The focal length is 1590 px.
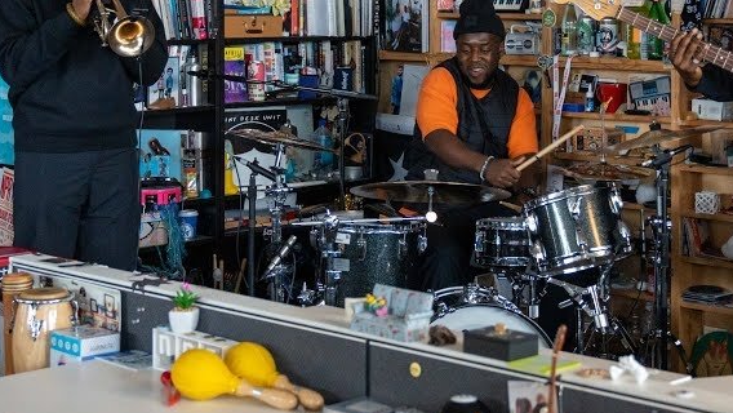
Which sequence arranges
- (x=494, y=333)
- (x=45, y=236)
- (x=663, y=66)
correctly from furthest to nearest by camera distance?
1. (x=663, y=66)
2. (x=45, y=236)
3. (x=494, y=333)

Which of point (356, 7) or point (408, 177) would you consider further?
point (356, 7)

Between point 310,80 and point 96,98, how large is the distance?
6.51ft

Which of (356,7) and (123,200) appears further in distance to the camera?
(356,7)

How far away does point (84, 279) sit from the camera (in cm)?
347

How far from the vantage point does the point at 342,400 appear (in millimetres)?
2873

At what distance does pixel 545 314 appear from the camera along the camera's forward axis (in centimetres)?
558

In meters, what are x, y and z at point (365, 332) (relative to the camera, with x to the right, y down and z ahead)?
(0.00, 0.22, 2.84)

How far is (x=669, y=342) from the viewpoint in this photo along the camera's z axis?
5.72m

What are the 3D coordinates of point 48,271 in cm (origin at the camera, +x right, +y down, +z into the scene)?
(-71, 14, 357)

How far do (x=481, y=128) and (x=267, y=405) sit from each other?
3.05 meters

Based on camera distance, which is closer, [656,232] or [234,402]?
[234,402]

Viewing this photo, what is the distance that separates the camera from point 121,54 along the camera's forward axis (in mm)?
4915

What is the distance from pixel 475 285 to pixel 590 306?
516mm

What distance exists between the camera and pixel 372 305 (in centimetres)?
289

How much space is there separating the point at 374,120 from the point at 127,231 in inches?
86.7

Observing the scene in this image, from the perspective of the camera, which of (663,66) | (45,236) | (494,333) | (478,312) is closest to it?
(494,333)

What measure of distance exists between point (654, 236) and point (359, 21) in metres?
1.85

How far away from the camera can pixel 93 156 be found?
5.03m

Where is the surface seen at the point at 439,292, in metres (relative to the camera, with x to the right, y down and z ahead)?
(0.22, 0.26, 4.80)

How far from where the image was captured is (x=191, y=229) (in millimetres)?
6449

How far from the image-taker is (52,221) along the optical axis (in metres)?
5.00

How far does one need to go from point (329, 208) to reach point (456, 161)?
0.96m
